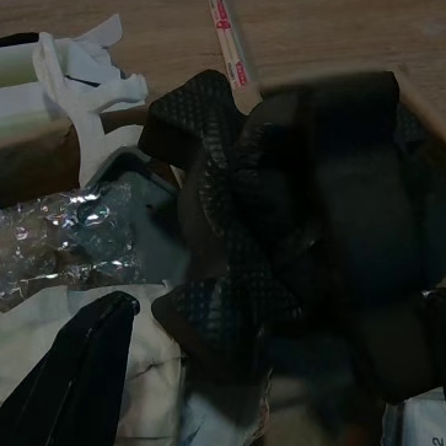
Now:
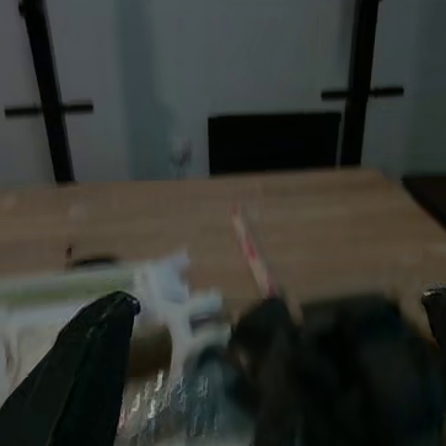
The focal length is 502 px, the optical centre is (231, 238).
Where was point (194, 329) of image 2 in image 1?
[107, 122]
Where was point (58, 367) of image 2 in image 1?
on the gripper
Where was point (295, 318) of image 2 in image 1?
[242, 104]
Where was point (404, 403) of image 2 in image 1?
[384, 250]
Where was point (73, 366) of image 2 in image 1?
on the gripper
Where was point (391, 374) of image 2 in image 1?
[368, 201]
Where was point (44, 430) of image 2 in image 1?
on the gripper
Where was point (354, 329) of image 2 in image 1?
[316, 125]
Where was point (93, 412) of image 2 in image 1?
on the gripper
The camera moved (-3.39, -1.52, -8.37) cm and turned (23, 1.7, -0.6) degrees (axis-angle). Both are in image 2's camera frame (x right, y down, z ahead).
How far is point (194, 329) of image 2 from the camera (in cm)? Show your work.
Same point in image 1: (107, 122)
Lens distortion: small
Without the rotation = (107, 122) rotated by (-23, -1.7, 0.6) degrees = (93, 325)
Parallax in x = 93 - 194 = -101 px
Pixels from centre = 93 - 231 = -138 px
Depth = (focal length · move right - pixels from centre · move ahead) / parallax = (502 · (-3.39) - (-138) · (-8.37)) / (-101) = (-1701.78 - 1155.06) / (-101) = -2856.84 / (-101) = 28.3 cm
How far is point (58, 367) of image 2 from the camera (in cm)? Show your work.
Same point in image 1: it moves with the camera, so can't triangulate
Depth ≈ 7.7 cm
